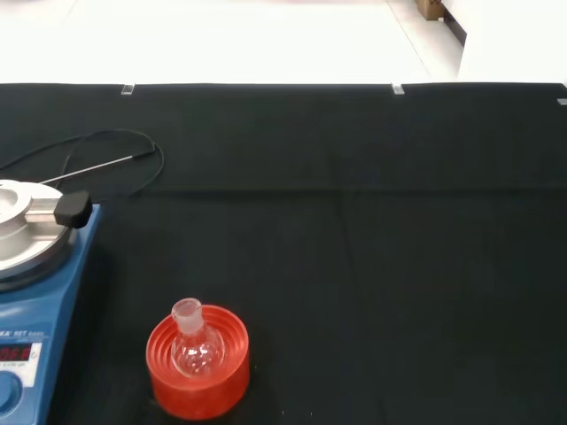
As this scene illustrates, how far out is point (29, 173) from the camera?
2.562 feet

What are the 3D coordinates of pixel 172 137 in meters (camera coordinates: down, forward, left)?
(-0.121, 0.863, 0.180)

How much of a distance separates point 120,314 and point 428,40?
2.234 metres

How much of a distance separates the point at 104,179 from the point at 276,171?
0.247 metres

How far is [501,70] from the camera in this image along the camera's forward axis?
145.9 centimetres

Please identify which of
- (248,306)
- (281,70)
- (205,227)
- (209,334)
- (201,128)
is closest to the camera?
(209,334)

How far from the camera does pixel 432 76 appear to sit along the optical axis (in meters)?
2.184

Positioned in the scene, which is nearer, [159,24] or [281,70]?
[281,70]

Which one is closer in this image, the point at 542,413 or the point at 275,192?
the point at 542,413

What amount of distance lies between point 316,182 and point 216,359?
350 millimetres

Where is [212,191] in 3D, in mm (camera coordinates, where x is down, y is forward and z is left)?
(-30, 758, 103)

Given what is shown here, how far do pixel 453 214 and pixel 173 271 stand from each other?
0.375m

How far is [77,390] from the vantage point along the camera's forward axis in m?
0.517

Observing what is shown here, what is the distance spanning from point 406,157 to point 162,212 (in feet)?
1.238

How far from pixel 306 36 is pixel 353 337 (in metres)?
2.110

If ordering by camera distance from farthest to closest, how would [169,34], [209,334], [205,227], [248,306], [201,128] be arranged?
[169,34]
[201,128]
[205,227]
[248,306]
[209,334]

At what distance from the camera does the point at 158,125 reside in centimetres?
89.3

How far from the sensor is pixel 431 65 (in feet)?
7.427

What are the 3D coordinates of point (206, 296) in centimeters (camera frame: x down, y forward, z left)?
(9.4, 61.0, 8.9)

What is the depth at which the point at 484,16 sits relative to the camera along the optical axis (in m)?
1.518

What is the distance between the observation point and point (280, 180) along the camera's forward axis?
782 millimetres

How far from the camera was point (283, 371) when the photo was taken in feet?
1.763
